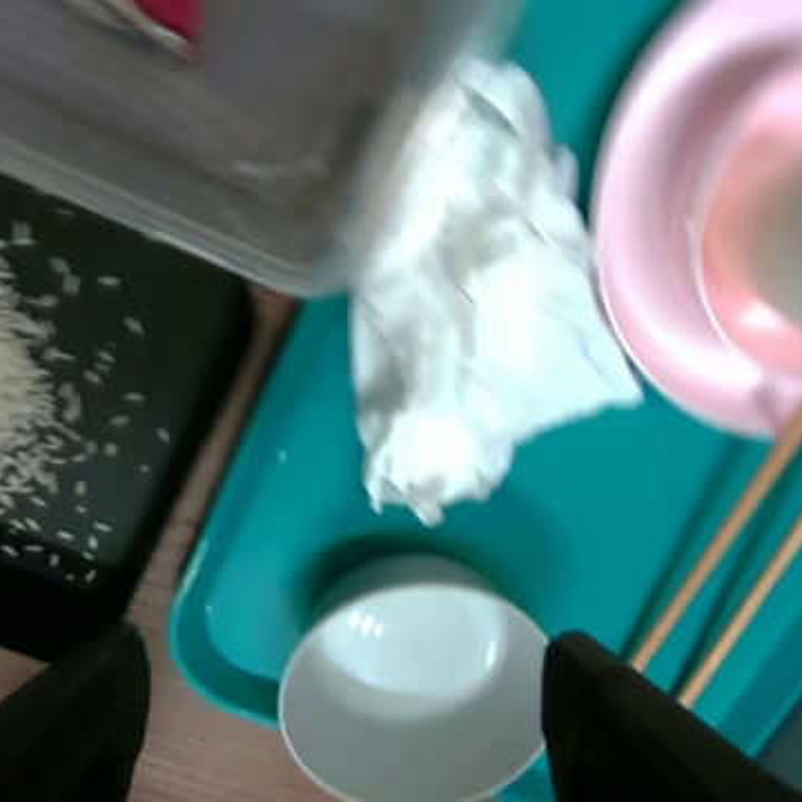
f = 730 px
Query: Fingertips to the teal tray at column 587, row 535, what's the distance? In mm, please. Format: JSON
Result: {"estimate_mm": 267}
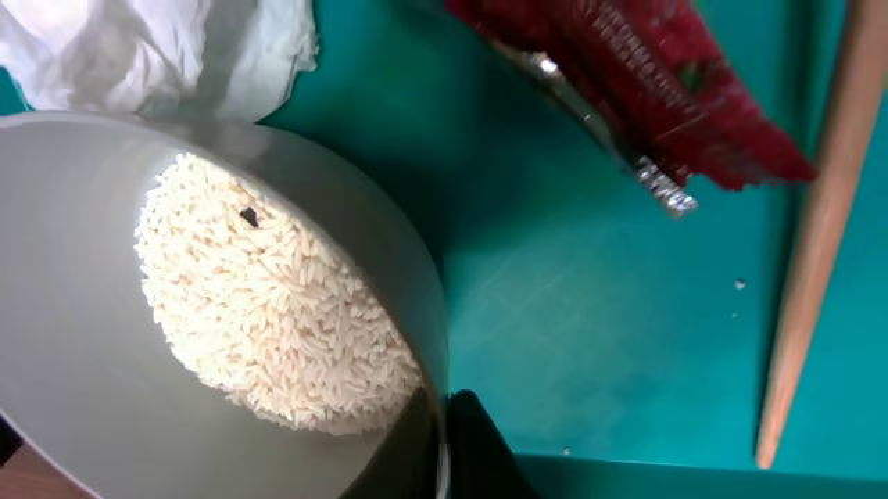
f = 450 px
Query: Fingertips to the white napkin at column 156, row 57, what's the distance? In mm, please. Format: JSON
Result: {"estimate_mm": 91}
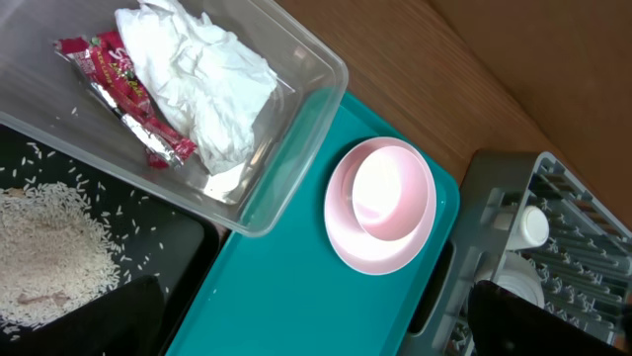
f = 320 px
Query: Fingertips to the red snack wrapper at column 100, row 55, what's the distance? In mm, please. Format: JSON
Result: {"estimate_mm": 292}
